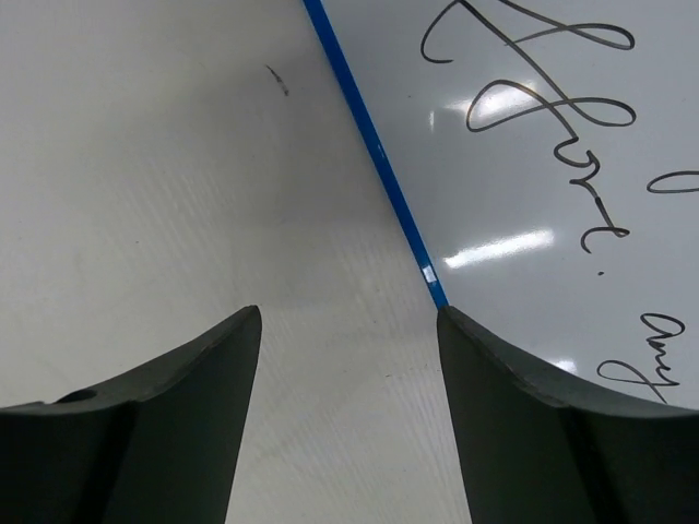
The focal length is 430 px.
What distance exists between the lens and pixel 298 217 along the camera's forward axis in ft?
0.614

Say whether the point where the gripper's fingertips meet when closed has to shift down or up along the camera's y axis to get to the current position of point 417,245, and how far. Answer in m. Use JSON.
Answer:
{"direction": "up", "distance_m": 0.028}

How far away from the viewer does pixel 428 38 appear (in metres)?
0.156

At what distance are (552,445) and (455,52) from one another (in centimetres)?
14.2

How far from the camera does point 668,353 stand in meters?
0.199

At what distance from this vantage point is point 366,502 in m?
0.258

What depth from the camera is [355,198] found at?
18.2 cm

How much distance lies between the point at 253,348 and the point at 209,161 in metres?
0.087

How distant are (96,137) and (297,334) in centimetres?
12.4

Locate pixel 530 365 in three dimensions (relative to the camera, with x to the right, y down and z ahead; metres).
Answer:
(0.039, 0.021, 0.092)

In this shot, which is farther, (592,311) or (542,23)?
(592,311)

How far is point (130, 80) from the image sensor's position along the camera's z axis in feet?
0.555

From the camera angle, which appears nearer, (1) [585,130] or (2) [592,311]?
(1) [585,130]

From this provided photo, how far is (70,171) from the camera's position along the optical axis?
0.184 meters

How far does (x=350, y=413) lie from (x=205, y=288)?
0.101 meters

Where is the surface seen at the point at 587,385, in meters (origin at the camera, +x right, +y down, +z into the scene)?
(0.045, 0.023, 0.081)

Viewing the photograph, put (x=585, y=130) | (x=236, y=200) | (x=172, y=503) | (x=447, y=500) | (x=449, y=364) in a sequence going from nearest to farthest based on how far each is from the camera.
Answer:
1. (x=172, y=503)
2. (x=449, y=364)
3. (x=585, y=130)
4. (x=236, y=200)
5. (x=447, y=500)

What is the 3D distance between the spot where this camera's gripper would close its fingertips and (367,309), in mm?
54

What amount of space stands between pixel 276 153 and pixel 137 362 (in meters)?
0.137

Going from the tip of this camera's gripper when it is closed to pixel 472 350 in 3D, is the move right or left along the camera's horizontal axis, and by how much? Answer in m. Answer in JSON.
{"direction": "right", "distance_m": 0.032}

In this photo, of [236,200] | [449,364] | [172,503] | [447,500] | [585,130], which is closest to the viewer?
[172,503]

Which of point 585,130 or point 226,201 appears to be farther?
point 226,201

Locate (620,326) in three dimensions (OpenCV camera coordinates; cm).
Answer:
(12.5, 2.7, 19.5)

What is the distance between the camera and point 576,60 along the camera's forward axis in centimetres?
15.5

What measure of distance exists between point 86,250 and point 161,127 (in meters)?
0.072

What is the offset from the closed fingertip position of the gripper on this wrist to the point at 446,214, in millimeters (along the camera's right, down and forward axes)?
(42, -40, 32)

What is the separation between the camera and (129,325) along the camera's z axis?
215mm
